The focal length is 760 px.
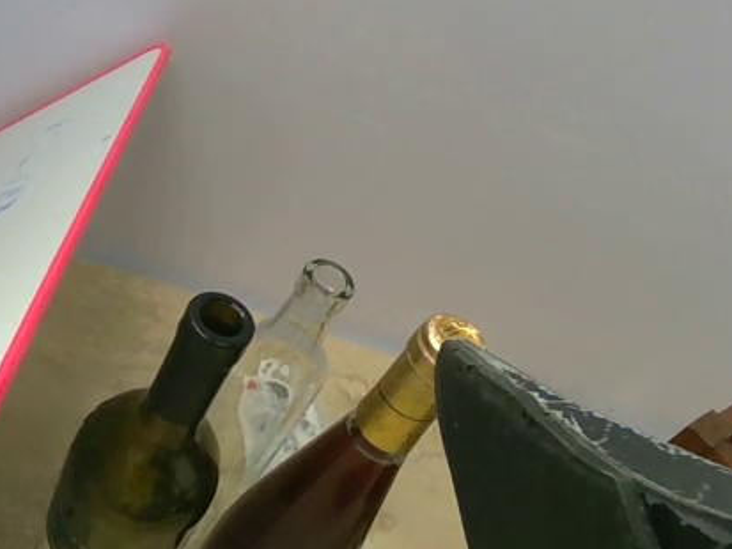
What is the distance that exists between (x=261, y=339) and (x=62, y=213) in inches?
5.17

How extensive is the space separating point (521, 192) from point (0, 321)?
1.490 feet

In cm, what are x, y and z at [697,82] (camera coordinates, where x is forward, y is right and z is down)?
(58.7, 23.7, -14.1)

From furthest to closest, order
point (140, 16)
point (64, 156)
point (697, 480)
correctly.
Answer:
point (140, 16), point (64, 156), point (697, 480)

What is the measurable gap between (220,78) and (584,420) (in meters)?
0.509

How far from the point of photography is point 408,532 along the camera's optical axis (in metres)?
0.640

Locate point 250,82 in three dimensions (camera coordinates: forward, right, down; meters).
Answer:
(0.570, -0.089, -0.147)

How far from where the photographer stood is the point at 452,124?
60.2 cm

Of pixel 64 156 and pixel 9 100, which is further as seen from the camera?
pixel 9 100

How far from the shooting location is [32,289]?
310 mm

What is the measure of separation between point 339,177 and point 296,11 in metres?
0.149

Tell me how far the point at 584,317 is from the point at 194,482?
19.36 inches

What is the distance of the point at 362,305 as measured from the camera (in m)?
0.736

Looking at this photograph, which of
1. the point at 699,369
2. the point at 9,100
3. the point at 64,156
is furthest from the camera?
the point at 699,369

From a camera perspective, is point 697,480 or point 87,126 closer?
point 697,480

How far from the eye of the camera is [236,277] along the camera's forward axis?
706 millimetres

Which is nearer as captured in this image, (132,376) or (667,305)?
(132,376)

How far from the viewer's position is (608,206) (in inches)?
26.10

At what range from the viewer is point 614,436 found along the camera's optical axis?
10.1 cm

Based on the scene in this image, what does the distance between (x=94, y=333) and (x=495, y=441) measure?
1.854ft

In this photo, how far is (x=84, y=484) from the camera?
1.135 feet

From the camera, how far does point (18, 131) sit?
1.770 feet

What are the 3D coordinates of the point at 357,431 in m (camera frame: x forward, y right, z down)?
(0.342, -0.005, 0.068)
